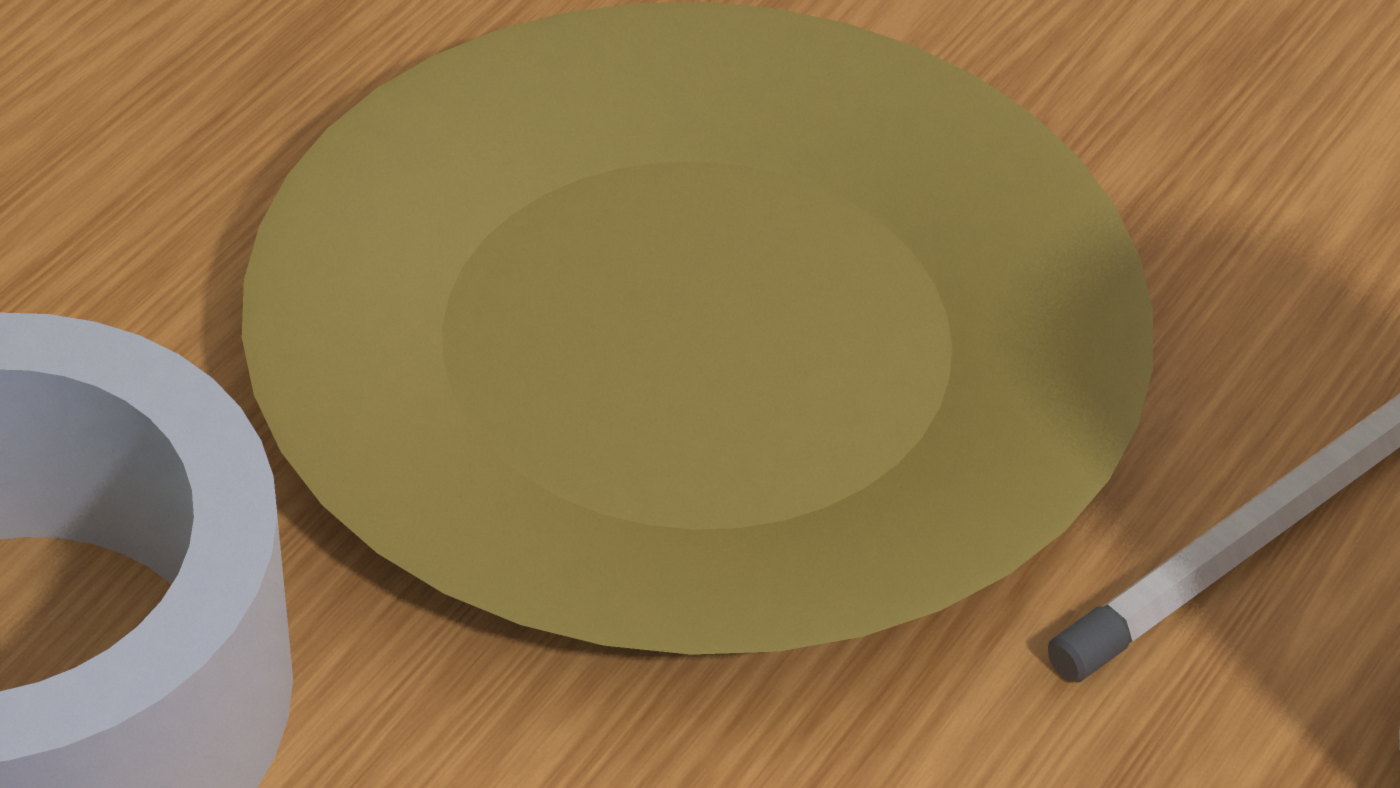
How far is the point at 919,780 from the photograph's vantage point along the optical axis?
1.929 feet

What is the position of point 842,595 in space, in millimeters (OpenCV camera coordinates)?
(27, 38, 600)

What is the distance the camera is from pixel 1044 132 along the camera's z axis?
27.09 inches

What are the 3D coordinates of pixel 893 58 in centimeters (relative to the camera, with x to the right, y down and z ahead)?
(4.3, -7.5, 70.4)

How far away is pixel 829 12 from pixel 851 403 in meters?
0.128

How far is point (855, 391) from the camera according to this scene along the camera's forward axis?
649 mm

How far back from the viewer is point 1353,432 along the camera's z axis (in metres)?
0.639

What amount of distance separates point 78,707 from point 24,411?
8.1cm

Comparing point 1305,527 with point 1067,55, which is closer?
point 1305,527

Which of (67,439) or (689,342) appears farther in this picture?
(689,342)

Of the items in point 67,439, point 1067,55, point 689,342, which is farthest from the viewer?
point 1067,55

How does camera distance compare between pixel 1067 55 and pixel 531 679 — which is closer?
pixel 531 679

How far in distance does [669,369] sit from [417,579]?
0.240 ft

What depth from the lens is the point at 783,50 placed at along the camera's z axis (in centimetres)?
70.7

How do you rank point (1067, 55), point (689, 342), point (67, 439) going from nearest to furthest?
point (67, 439), point (689, 342), point (1067, 55)

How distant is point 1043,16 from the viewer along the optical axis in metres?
0.739

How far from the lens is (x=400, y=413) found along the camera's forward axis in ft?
2.077

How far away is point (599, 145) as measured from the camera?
27.31 inches

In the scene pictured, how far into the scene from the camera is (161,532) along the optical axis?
0.603 meters

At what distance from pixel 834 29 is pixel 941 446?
11.9 cm

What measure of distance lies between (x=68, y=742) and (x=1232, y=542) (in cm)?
23.0

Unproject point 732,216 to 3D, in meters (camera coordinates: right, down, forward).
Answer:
(0.007, -0.038, 0.683)

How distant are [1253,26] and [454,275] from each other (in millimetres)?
204
